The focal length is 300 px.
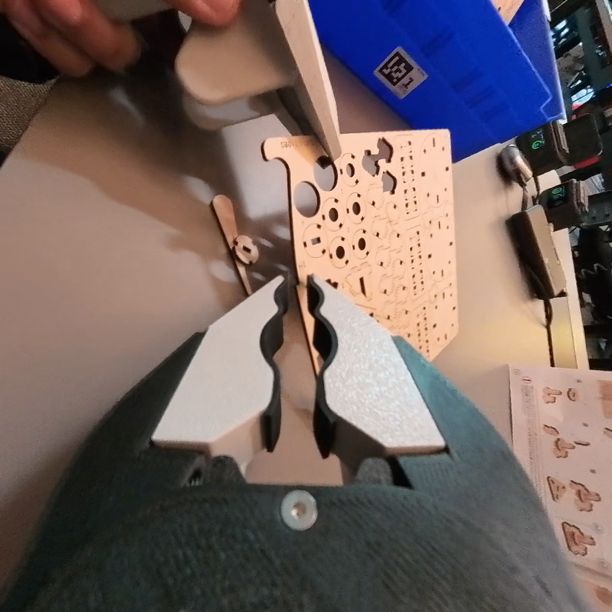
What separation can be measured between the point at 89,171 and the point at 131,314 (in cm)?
7.0

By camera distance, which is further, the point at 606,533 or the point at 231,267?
the point at 606,533

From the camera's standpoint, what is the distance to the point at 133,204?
0.480ft

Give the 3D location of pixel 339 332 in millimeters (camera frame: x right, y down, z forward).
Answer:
(10, 8, 96)

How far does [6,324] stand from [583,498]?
1.452ft

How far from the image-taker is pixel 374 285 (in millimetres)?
190

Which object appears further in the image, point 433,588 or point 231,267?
point 231,267

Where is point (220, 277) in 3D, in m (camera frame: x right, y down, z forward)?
(-0.048, -0.016, 0.167)

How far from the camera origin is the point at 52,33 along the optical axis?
0.112m

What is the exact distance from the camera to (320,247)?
157 mm

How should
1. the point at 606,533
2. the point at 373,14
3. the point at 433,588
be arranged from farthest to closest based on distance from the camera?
the point at 606,533
the point at 373,14
the point at 433,588

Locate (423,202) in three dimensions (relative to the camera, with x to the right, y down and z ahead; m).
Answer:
(0.080, -0.071, 0.206)

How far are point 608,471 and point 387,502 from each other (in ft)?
1.220

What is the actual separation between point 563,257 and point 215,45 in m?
0.683

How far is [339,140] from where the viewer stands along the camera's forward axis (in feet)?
0.481

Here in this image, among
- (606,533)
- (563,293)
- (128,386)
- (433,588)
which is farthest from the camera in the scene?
(563,293)

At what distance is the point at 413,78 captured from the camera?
0.272 meters

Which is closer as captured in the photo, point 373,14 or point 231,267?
point 231,267

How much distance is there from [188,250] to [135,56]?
9.3cm

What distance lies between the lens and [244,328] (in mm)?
96

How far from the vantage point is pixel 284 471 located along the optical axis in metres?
0.169

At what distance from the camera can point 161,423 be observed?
6.7cm

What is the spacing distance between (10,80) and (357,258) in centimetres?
101.3
